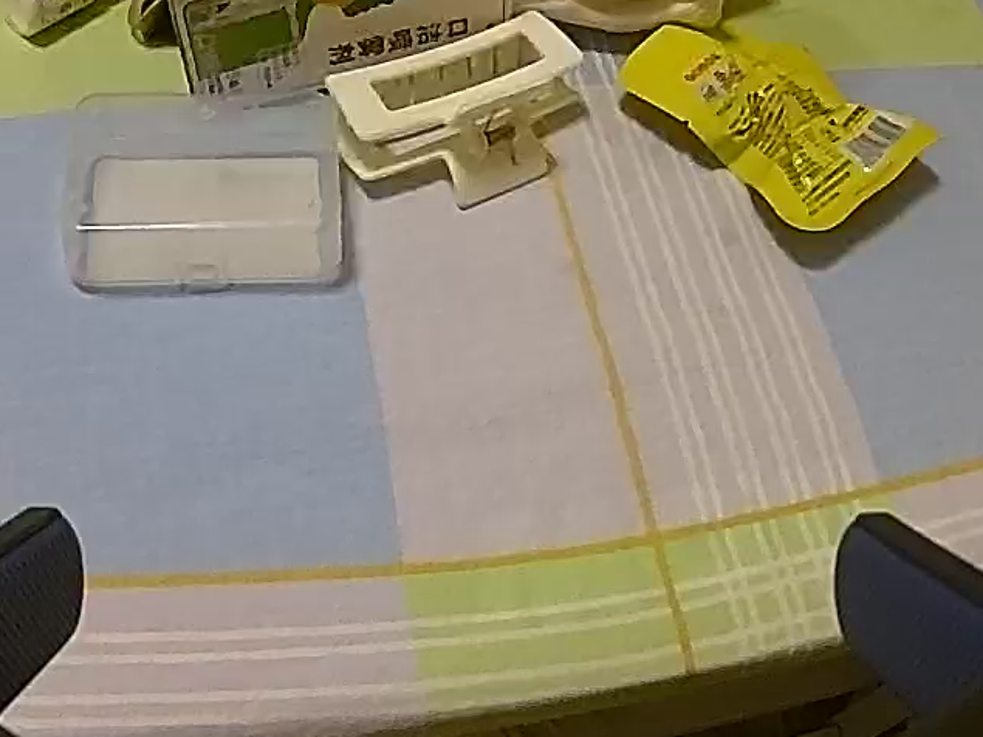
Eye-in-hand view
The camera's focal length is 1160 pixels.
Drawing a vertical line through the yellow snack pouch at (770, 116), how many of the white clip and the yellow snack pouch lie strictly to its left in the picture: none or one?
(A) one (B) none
A
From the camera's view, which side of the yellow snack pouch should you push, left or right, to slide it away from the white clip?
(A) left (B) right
A
